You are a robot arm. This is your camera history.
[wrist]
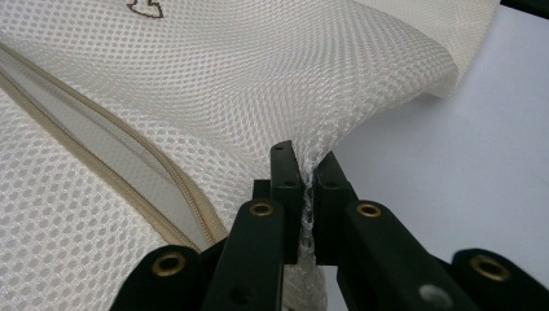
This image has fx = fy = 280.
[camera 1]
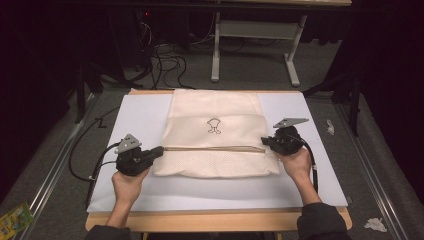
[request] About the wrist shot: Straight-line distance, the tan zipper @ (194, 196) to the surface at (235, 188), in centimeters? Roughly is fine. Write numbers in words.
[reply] two centimetres
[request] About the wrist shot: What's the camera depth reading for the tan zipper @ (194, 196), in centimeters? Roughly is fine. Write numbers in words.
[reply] thirteen centimetres
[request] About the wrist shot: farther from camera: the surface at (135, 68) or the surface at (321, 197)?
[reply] the surface at (135, 68)
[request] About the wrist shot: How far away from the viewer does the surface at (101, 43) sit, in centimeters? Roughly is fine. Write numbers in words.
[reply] twenty-one centimetres
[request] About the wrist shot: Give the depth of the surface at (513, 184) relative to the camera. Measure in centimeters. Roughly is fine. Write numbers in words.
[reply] twenty centimetres
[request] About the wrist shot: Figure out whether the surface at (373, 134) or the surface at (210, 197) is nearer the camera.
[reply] the surface at (210, 197)
